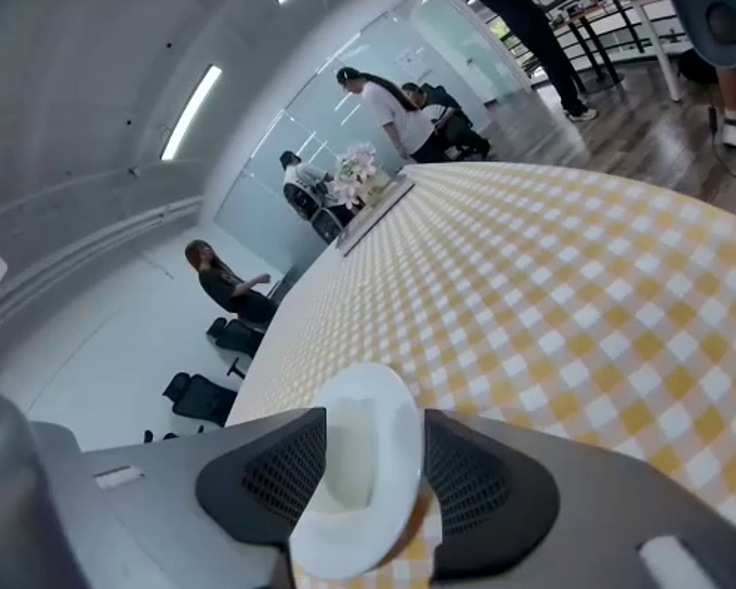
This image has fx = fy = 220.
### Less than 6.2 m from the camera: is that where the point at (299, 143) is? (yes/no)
Yes

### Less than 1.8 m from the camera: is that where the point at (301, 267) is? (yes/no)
No

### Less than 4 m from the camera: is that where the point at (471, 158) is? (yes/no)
Yes

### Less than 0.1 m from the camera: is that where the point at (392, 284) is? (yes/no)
No

